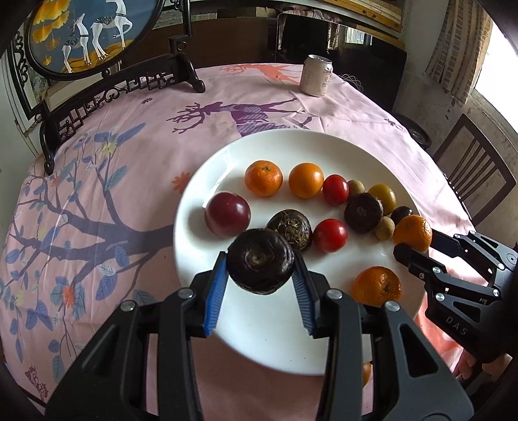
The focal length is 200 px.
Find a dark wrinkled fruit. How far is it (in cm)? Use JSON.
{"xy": [259, 259], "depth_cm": 10.9}
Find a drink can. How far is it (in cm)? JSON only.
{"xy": [317, 69], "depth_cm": 33.4}
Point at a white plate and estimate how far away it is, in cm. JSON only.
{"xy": [263, 328], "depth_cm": 13.3}
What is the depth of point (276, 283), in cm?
10.4
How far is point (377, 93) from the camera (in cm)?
105.7
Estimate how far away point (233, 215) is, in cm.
16.0
